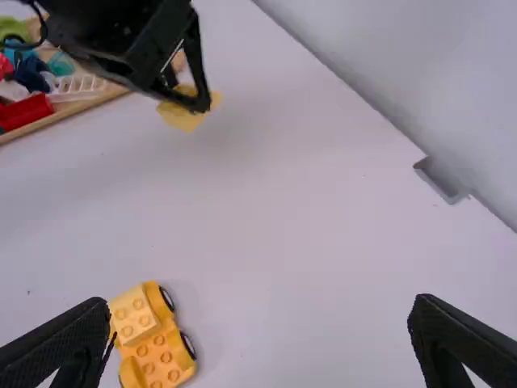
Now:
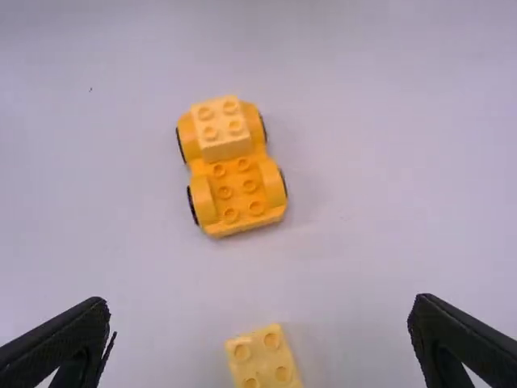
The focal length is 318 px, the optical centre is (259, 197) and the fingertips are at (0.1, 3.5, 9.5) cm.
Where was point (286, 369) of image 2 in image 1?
out of view
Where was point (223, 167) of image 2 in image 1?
[143, 347]
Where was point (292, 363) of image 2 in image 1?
out of view
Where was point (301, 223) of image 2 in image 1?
[210, 369]
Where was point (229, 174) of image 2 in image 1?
[149, 350]
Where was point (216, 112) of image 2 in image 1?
[128, 311]
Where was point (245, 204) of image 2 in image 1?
[165, 374]
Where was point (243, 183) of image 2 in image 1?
[160, 356]
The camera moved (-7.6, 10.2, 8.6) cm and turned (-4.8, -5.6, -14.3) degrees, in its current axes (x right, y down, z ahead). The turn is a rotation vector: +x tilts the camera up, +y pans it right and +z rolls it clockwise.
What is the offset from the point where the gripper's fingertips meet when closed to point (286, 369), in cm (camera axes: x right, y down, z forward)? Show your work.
Match in image 1: out of view, so can't triangulate
Depth ≈ 16.3 cm
Right of the camera = (x - centre x) · depth / focal length = (286 - 259) · 16.3 / 318 = 1.4 cm
Down from the camera = (y - centre y) · depth / focal length = (369 - 197) · 16.3 / 318 = 8.8 cm
From the fingertips = (right, down, depth) - fingertips = (1.4, 8.8, 16.3) - (0.1, 3.5, 9.5) = (1.3, 5.3, 6.8) cm
Between the fingers? no
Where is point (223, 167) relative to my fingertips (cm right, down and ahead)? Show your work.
Match in image 1: (143, 347)
Lens distortion: small
Corrected for the turn = (143, 347) rotated by (4.8, 5.6, 14.3) degrees = (152, 284)
Shift in y = 284 - 167 = 117 px
Pixels from centre = 284 - 197 = 87 px
Depth = (focal length · move down - pixels from centre · move ahead) / shift = (318 · 10.2 - 87 · 8.6) / 117 = (3243.6 - 748.2) / 117 = 2495.4 / 117 = 21.3 cm
Right of the camera = (x - centre x) · depth / focal length = (223 - 259) · 21.3 / 318 = -2.4 cm
Down from the camera = (y - centre y) · depth / focal length = (167 - 197) · 21.3 / 318 = -2.0 cm
From the fingertips = (right, down, depth) - fingertips = (-2.4, -2.0, 21.3) - (0.1, 3.5, 9.5) = (-2.5, -5.5, 11.8) cm
Between the fingers? no
